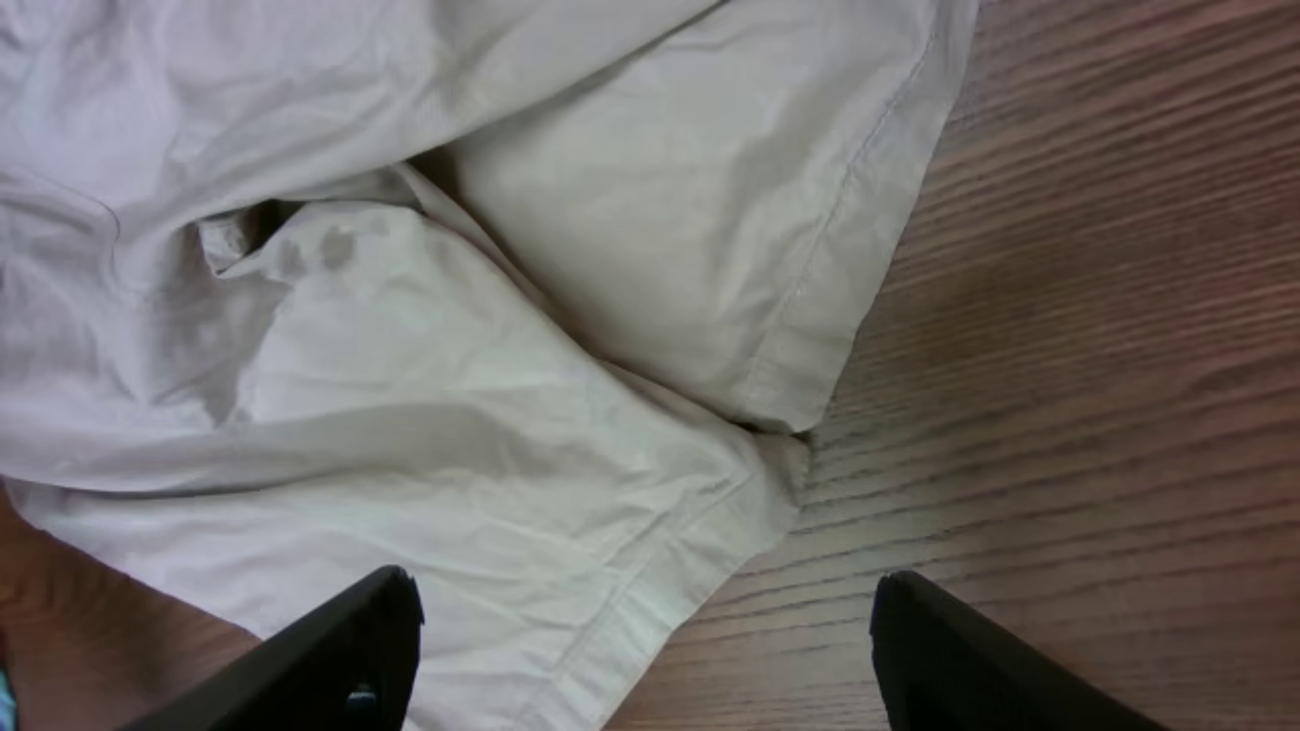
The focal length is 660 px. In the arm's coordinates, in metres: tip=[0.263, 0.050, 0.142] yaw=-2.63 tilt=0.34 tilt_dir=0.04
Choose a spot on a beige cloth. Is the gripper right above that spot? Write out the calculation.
Beige cloth: pixel (336, 384)
Spot straight below the gripper: (777, 349)
Gap right in the picture ~ -0.180 m
Gap up in the picture ~ -0.025 m
Picture right, in the arm's axes = (cos(yaw), sin(yaw)) = (cos(-2.63), sin(-2.63)) = (-0.872, -0.490)
Picture up, in the arm's axes = (-sin(yaw), cos(yaw)) = (0.490, -0.872)
Move = gap right * picture right + gap up * picture up = -0.180 * (-0.872, -0.490) + (-0.025) * (0.490, -0.872) = (0.145, 0.110) m
Goal = tip + move = (0.263, 0.050) + (0.145, 0.110) = (0.408, 0.160) m
Length of the move = sqrt(0.145**2 + 0.110**2) = 0.182 m
Lined up (within 0.02 m)? 0.182 >= 0.02, so no
